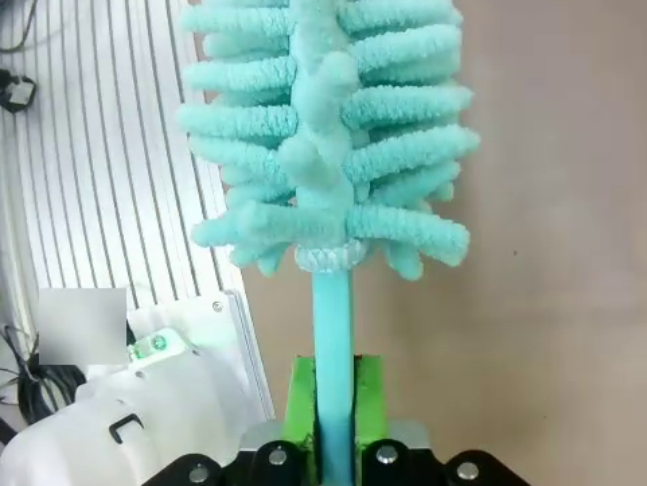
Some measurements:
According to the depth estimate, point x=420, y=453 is 0.100m from the camera.
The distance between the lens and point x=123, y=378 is 0.419m.
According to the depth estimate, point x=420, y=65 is 0.106m from the camera.
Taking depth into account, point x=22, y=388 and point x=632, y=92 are 0.784m apart.
